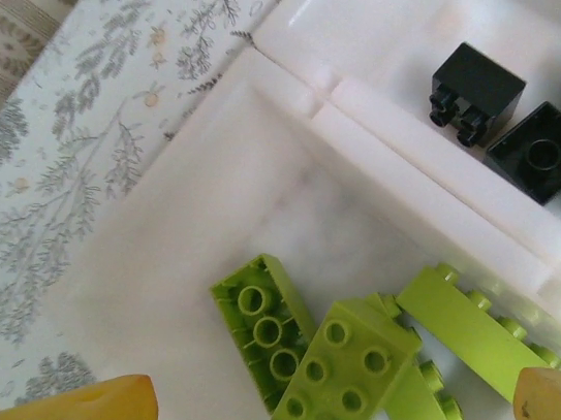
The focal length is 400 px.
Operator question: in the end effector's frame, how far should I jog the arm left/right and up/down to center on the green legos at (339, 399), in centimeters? right 0.2 centimeters and down 3.4 centimeters
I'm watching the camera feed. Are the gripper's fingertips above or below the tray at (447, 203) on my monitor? below
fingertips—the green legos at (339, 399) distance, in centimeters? about 4.5 centimeters
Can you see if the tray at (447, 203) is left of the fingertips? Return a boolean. false
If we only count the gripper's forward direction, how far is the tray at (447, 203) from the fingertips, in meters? about 0.038 meters
